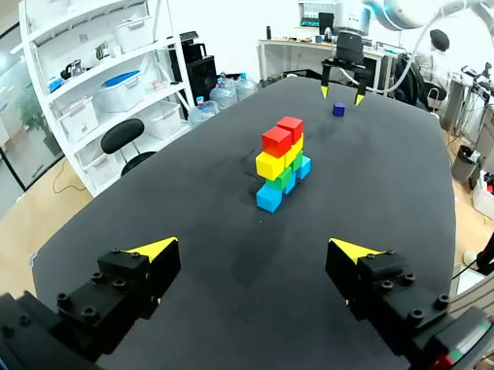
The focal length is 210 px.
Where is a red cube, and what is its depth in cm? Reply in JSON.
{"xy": [276, 140], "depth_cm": 27.3}
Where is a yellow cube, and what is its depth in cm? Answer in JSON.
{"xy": [269, 166], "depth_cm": 28.3}
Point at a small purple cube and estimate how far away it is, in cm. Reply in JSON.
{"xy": [338, 108], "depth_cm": 53.7}
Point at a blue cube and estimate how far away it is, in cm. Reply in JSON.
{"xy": [267, 196], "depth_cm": 31.2}
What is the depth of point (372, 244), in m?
0.253
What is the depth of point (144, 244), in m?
0.288
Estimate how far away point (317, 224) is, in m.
0.296
